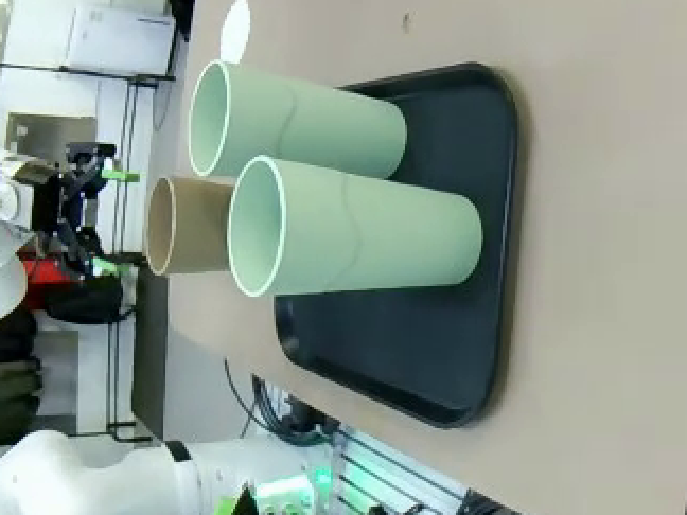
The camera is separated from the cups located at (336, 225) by 0.462 m.
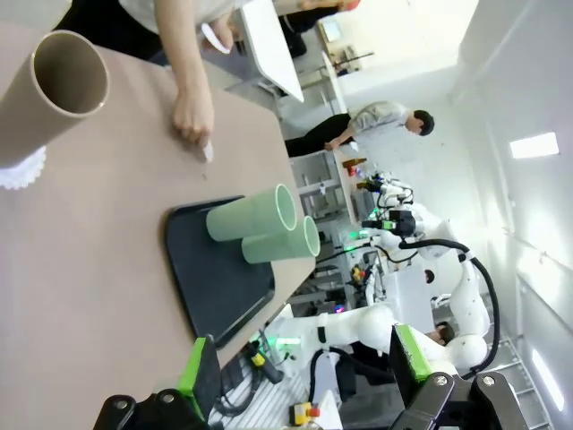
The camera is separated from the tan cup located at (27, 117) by 0.199 m.
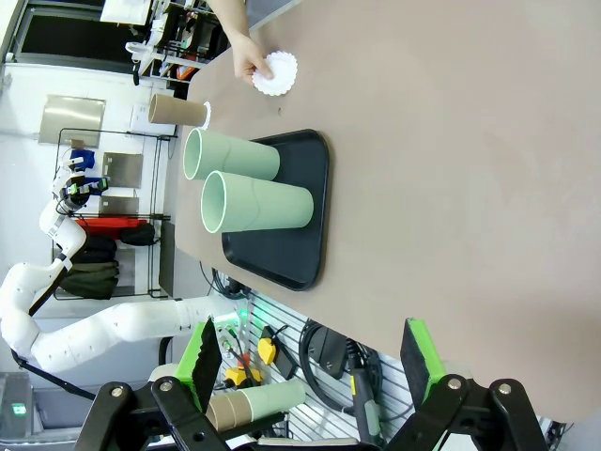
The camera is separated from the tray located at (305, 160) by 0.556 m.
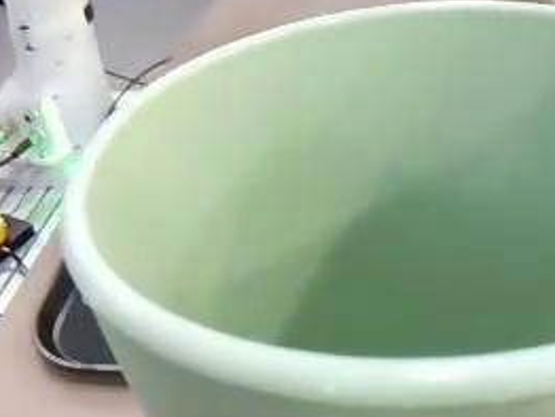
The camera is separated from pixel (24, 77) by 0.970 m.
